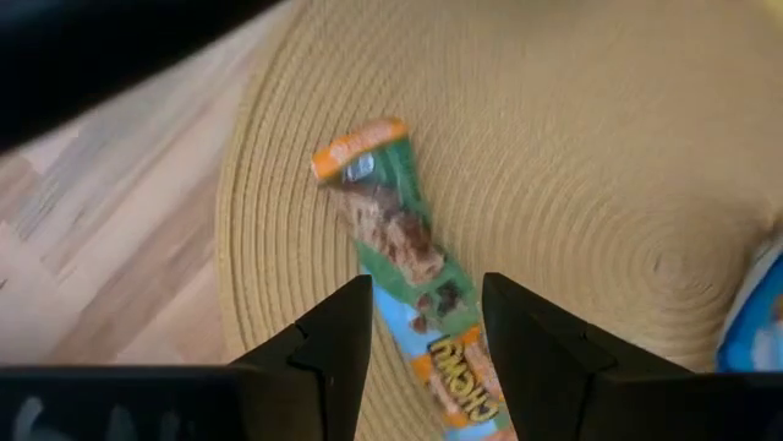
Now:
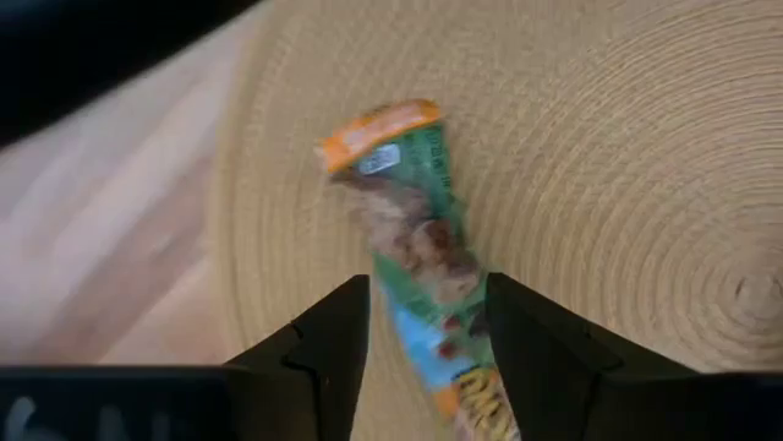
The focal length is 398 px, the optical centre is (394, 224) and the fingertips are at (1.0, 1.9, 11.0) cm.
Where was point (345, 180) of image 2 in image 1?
[332, 185]
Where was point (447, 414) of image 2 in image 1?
[423, 380]
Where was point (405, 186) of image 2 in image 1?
[380, 188]
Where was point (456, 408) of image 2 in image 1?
[430, 374]
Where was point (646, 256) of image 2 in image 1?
[581, 241]
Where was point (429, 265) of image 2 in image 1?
[402, 251]
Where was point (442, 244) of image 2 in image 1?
[411, 233]
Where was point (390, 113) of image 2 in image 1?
[368, 130]
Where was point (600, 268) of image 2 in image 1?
[545, 252]
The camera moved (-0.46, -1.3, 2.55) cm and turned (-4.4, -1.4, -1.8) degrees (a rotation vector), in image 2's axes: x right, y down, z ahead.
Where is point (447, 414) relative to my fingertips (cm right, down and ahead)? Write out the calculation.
Match in image 1: (423, 380)
Lens distortion: small
Without the rotation = (423, 380) rotated by (4.4, 1.4, 1.8) degrees = (428, 347)
Disparity in y = 347 − 414 = -67 px
Pixels from centre = 347 − 224 = 123 px
Depth = (focal length × move down − pixels from centre × move ahead) ÷ disparity = (398 × (-1.3) − 123 × 2.55) ÷ (-67) = (-517.4 − 313.65) ÷ (-67) = -831.05 ÷ (-67) = 12.4 cm
Right of the camera = (x − centre x) × depth ÷ focal length = (447 − 394) × 12.4 ÷ 398 = 1.7 cm
Down from the camera = (y − centre y) × depth ÷ focal length = (414 − 224) × 12.4 ÷ 398 = 5.9 cm
Offset = (right, down, depth) − fingertips = (1.7, 5.9, 12.4) − (1.0, 1.9, 11.0) = (0.7, 4.0, 1.4) cm
Between the fingers? no
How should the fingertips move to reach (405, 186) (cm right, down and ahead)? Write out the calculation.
Match in image 1: (380, 188)
Lens distortion: small
Without the rotation = (380, 188) rotated by (4.4, 1.4, 1.8) degrees = (391, 157)
Disparity in y = 157 − 186 = -29 px
Pixels from centre = 157 − 224 = -67 px
Depth = (focal length × move down − pixels from centre × move ahead) ÷ disparity = (398 × (-1.3) − (-67) × 2.55) ÷ (-29) = (-517.4 − (-170.85)) ÷ (-29) = -346.55 ÷ (-29) = 12.0 cm
Right of the camera = (x − centre x) × depth ÷ focal length = (405 − 394) × 12.0 ÷ 398 = 0.3 cm
Down from the camera = (y − centre y) × depth ÷ focal length = (186 − 224) × 12.0 ÷ 398 = -1.1 cm
Offset = (right, down, depth) − fingertips = (0.3, -1.1, 12.0) − (1.0, 1.9, 11.0) = (-0.7, -3.0, 1.0) cm
Between the fingers? no
